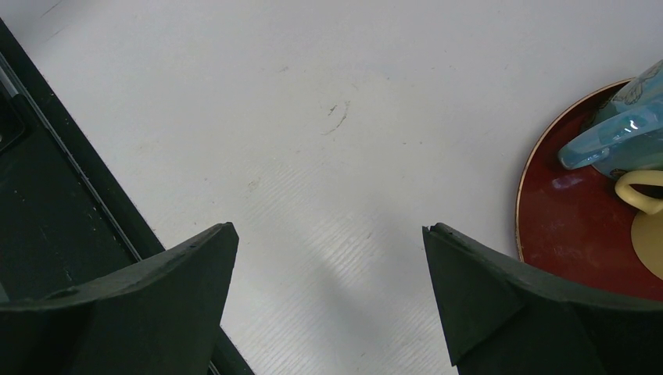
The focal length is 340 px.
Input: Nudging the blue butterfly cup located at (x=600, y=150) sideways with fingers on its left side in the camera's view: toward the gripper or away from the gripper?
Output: away from the gripper
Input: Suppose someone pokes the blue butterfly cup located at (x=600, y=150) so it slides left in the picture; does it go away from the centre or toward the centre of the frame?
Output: toward the centre
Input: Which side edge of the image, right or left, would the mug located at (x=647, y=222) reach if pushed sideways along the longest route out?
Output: left
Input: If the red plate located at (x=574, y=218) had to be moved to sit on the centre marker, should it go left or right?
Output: left
